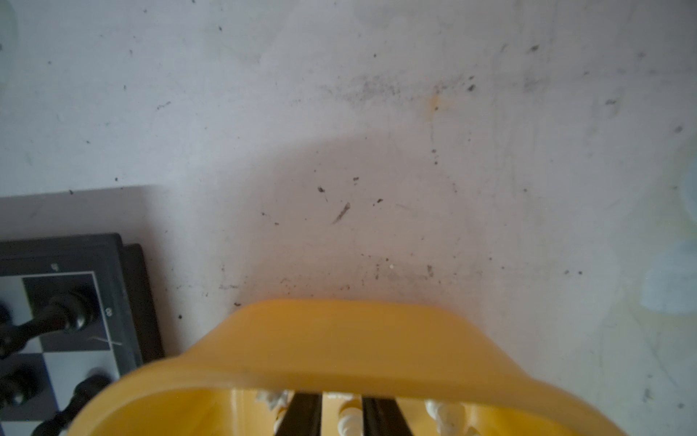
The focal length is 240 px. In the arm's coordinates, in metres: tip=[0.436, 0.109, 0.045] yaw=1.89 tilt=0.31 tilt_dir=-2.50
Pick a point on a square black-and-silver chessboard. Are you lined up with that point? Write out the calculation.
Square black-and-silver chessboard: at (90, 264)
Spot straight below the gripper: (344, 326)
Error right in the image ≈ -0.109 m
Error up in the image ≈ 0.035 m
Image right, in the arm's axes = (cos(yaw), sin(yaw)) = (cos(1.89), sin(1.89)) = (-0.314, 0.949)
Image up, in the arm's axes = (-sin(yaw), cos(yaw)) = (-0.949, -0.314)
Move = error right × image right + error up × image up = -0.109 × (-0.314, 0.949) + 0.035 × (-0.949, -0.314) = (0.001, -0.114) m
New position = tip + move = (0.436, 0.109) + (0.001, -0.114) = (0.437, -0.005) m
Length of the move = √(0.001² + (-0.114)²) = 0.114 m
Lined up (within 0.02 m)? 0.114 ≥ 0.02, so no
